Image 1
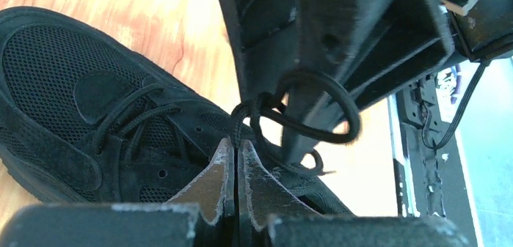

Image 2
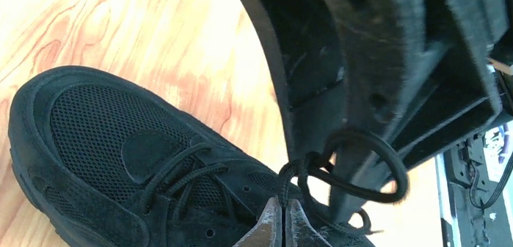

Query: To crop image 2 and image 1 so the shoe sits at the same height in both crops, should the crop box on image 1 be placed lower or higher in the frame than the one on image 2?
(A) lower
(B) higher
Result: B
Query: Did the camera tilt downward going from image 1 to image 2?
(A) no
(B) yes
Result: A
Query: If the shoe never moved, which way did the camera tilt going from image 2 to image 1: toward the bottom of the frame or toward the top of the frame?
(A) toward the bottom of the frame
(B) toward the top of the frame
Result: A
